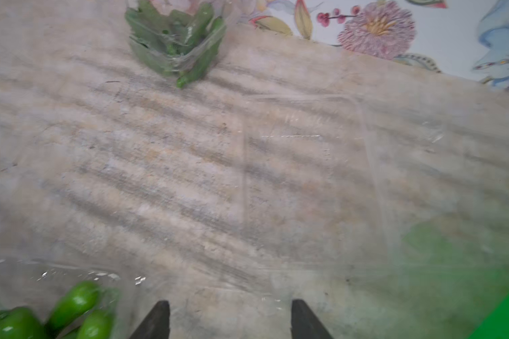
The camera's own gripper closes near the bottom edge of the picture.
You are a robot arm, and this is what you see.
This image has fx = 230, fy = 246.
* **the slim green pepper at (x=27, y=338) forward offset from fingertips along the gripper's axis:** 46 millimetres
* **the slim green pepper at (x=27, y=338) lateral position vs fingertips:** 161 millimetres left
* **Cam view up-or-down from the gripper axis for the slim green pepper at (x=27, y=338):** down
